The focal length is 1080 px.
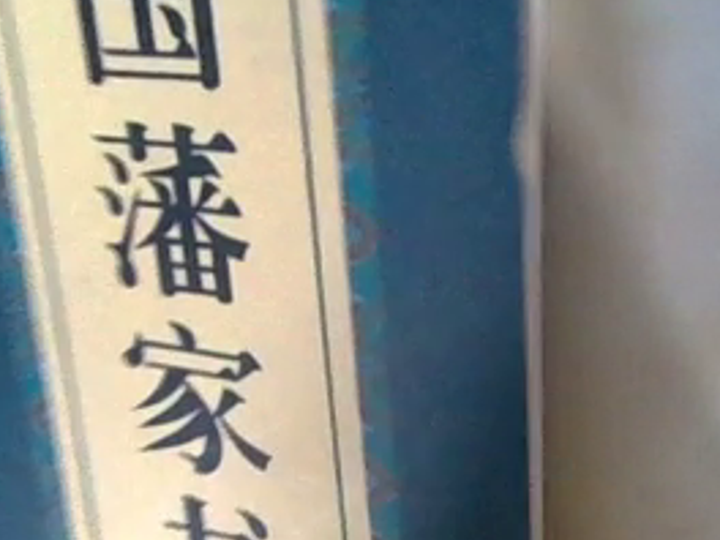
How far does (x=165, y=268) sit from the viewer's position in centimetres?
8.2

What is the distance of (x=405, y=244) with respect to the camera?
0.073m

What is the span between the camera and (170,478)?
0.089 m

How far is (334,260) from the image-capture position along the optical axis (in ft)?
0.249

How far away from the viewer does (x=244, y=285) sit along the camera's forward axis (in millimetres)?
80

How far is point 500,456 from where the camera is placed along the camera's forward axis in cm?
7.6

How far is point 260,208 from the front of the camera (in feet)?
0.252

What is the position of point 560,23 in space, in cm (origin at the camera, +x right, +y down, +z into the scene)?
(1.3, -1.6, 6.9)

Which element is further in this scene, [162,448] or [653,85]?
[162,448]

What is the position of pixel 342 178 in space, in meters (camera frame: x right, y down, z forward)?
(-0.001, -0.006, 0.073)

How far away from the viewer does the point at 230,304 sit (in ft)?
0.265

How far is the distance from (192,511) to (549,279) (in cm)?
3.6

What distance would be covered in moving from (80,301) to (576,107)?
4.2 cm

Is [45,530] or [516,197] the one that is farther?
[45,530]

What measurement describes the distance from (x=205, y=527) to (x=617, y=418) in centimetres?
3.6

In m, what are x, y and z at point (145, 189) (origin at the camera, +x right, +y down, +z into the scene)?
(-0.015, -0.006, 0.081)

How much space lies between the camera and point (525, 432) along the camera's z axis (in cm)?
7.4

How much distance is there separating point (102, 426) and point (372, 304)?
29 mm

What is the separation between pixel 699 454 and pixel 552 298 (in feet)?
0.049
